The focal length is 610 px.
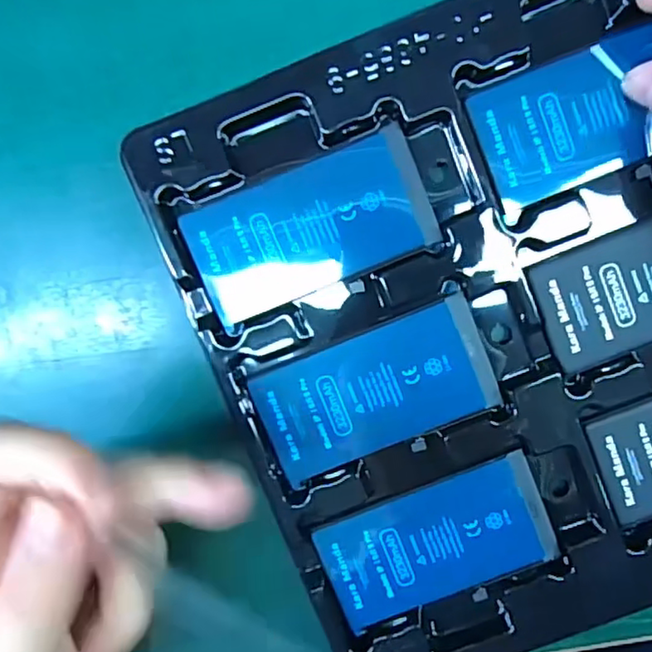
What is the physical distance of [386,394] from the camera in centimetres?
22.1

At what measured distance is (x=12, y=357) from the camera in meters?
0.243

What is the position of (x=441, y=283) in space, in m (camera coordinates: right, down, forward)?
(0.042, -0.015, 0.217)

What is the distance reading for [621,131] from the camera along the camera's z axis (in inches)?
8.05

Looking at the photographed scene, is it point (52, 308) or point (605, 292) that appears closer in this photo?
point (605, 292)

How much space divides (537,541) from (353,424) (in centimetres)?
8.2

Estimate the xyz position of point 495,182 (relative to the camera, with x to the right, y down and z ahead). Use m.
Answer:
(0.060, -0.051, 0.210)

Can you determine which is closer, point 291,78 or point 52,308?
point 291,78

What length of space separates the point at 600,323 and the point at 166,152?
164 millimetres

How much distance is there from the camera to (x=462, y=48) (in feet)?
0.662

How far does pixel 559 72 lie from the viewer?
20.6 centimetres

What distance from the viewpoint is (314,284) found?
0.220 metres

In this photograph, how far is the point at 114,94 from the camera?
9.18 inches

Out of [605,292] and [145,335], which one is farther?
[145,335]

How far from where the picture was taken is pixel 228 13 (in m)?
0.224

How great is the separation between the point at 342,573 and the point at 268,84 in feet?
0.585

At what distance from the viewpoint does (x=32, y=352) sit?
242 millimetres

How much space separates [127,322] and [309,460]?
0.087 meters

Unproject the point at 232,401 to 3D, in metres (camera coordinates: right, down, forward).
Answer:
(-0.033, 0.027, 0.220)

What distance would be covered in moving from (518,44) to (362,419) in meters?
0.141

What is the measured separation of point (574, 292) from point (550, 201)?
0.034 meters
